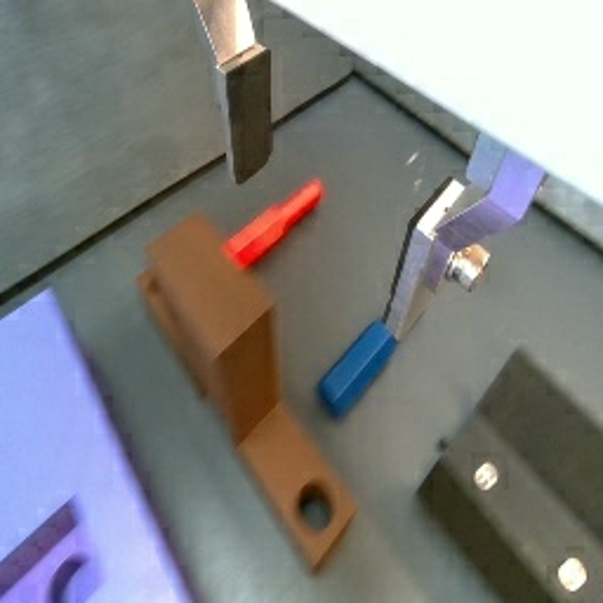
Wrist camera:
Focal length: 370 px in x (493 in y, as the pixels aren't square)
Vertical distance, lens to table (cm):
22.4
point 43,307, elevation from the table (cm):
5.4
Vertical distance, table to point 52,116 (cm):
6.3
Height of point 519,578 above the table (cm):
3.2
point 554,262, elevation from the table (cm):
0.0
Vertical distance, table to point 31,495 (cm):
5.4
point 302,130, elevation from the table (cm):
0.0
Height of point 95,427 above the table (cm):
5.4
